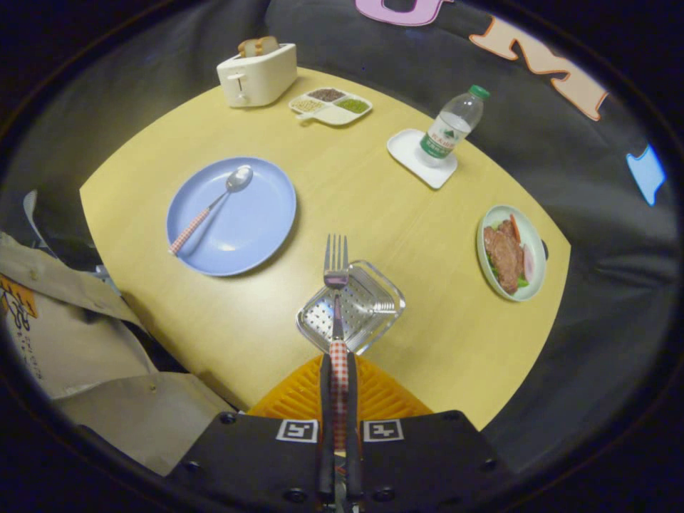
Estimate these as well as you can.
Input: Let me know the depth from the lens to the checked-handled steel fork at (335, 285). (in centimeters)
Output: 21.7 cm
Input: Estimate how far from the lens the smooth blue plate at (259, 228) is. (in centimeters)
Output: 32.9 cm
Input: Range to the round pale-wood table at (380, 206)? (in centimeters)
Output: 37.2 cm
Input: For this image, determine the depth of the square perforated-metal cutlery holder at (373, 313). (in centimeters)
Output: 30.9 cm
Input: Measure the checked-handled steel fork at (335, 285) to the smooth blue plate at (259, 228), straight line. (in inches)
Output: 7.1 in
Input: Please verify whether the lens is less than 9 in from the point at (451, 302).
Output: no
